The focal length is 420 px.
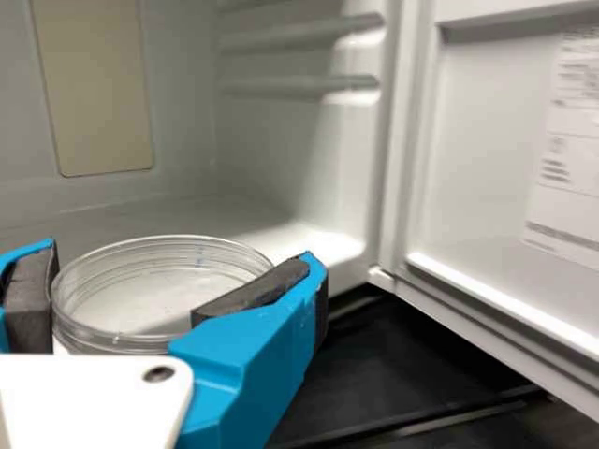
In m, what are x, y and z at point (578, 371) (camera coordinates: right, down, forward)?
(0.154, 0.082, 0.230)

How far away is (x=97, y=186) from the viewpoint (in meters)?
0.49

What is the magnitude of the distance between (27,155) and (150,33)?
0.612 ft

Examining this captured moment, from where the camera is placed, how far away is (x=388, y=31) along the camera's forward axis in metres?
0.33

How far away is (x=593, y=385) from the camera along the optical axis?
0.731ft

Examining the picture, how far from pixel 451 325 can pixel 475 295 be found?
47 mm

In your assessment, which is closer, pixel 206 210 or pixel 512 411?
pixel 512 411

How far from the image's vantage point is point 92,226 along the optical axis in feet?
1.49

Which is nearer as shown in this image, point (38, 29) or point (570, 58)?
point (570, 58)

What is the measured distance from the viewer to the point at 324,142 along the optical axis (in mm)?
405

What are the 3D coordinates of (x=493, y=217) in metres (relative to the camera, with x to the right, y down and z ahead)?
(0.128, -0.003, 0.273)

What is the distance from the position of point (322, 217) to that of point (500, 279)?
190 millimetres

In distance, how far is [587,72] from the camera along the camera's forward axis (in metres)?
0.21

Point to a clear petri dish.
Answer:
(150, 285)

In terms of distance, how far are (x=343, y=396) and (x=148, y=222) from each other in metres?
0.29

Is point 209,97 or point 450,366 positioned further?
point 209,97

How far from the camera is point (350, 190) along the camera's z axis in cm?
38.5

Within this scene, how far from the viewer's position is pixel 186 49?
0.50 m
